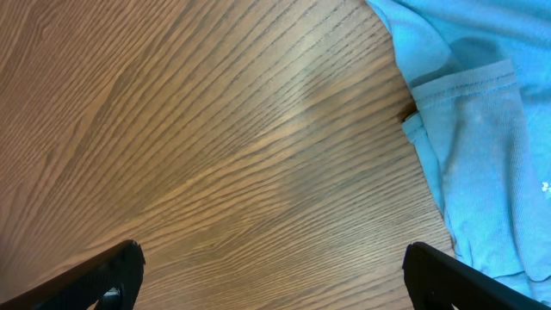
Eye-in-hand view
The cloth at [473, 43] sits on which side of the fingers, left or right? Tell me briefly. Right for the cloth.
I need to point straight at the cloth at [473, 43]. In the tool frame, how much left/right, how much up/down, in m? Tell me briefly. Go 0.126 m to the right and 0.062 m up.
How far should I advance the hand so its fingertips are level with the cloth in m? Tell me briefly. Estimated 0.116 m.
